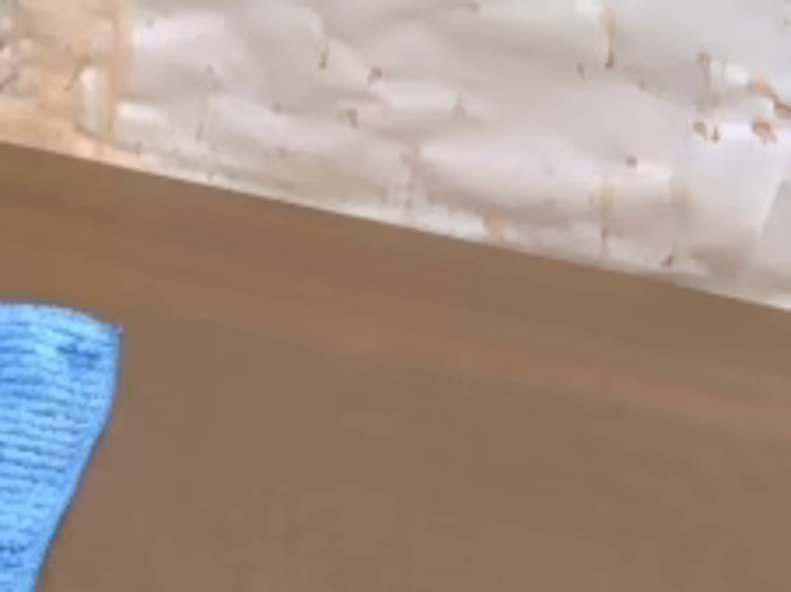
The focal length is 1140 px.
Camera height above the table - 24.7 centimetres.
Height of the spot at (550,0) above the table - 13.0 centimetres.
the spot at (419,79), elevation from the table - 7.7 centimetres.
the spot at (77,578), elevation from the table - 0.0 centimetres.
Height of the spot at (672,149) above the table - 7.1 centimetres.
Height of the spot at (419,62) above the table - 8.5 centimetres.
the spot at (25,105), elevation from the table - 2.0 centimetres.
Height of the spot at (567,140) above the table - 6.3 centimetres.
